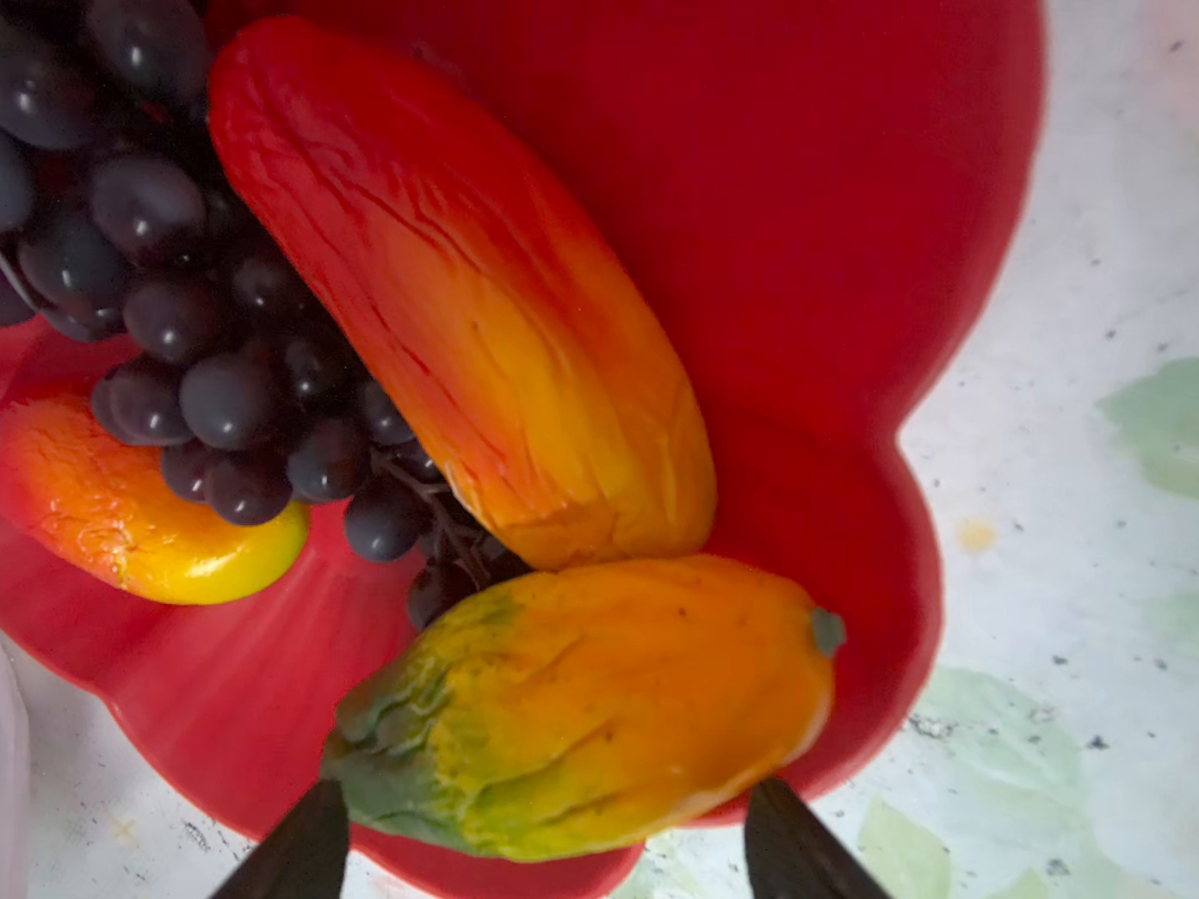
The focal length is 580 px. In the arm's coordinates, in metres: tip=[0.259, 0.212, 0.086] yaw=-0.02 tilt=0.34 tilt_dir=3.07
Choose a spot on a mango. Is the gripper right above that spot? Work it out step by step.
Mango: at (595, 704)
Where the gripper would land: (539, 814)
Gap right in the image: about 0.007 m
Gap up in the image: about 0.019 m
Image right, in the arm's axes = (cos(yaw), sin(yaw)) = (cos(-0.02), sin(-0.02)) = (1.000, -0.020)
Image up, in the arm's axes = (-sin(yaw), cos(yaw)) = (0.020, 1.000)
Move = gap right * image right + gap up * image up = 0.007 * (1.000, -0.020) + 0.019 * (0.020, 1.000) = (0.007, 0.019) m
Target = tip + move = (0.259, 0.212) + (0.007, 0.019) = (0.266, 0.231) m
Distance to move = sqrt(0.007^2 + 0.019^2) = 0.02025 m
Lined up (within 0.02 m)? 0.02025 >= 0.02, so no
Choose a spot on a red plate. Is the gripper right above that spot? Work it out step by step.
Red plate: at (853, 203)
Where the gripper would land: (539, 814)
Gap right in the image: about 0.033 m
Gap up in the image: about 0.085 m
Image right, in the arm's axes = (cos(yaw), sin(yaw)) = (cos(-0.02), sin(-0.02)) = (1.000, -0.020)
Image up, in the arm's axes = (-sin(yaw), cos(yaw)) = (0.020, 1.000)
Move = gap right * image right + gap up * image up = 0.033 * (1.000, -0.020) + 0.085 * (0.020, 1.000) = (0.035, 0.084) m
Target = tip + move = (0.259, 0.212) + (0.035, 0.084) = (0.294, 0.296) m
Distance to move = sqrt(0.035^2 + 0.084^2) = 0.091 m
Lined up (within 0.02 m)? 0.091 >= 0.02, so no
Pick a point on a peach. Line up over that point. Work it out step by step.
Peach: at (139, 517)
Where the gripper would land: (539, 814)
Gap right in the image: about -0.115 m
Gap up in the image: about 0.017 m
Image right, in the arm's axes = (cos(yaw), sin(yaw)) = (cos(-0.02), sin(-0.02)) = (1.000, -0.020)
Image up, in the arm's axes = (-sin(yaw), cos(yaw)) = (0.020, 1.000)
Move = gap right * image right + gap up * image up = -0.115 * (1.000, -0.020) + 0.017 * (0.020, 1.000) = (-0.115, 0.019) m
Target = tip + move = (0.259, 0.212) + (-0.115, 0.019) = (0.144, 0.231) m
Distance to move = sqrt((-0.115)^2 + 0.019^2) = 0.117 m
Lined up before moving (within 0.02 m)? 0.117 >= 0.02, so no
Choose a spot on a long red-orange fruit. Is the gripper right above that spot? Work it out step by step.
Long red-orange fruit: at (451, 293)
Where the gripper would land: (539, 814)
Gap right in the image: about -0.025 m
Gap up in the image: about 0.072 m
Image right, in the arm's axes = (cos(yaw), sin(yaw)) = (cos(-0.02), sin(-0.02)) = (1.000, -0.020)
Image up, in the arm's axes = (-sin(yaw), cos(yaw)) = (0.020, 1.000)
Move = gap right * image right + gap up * image up = -0.025 * (1.000, -0.020) + 0.072 * (0.020, 1.000) = (-0.024, 0.072) m
Target = tip + move = (0.259, 0.212) + (-0.024, 0.072) = (0.235, 0.284) m
Distance to move = sqrt((-0.024)^2 + 0.072^2) = 0.076 m
Lined up (within 0.02 m)? 0.076 >= 0.02, so no
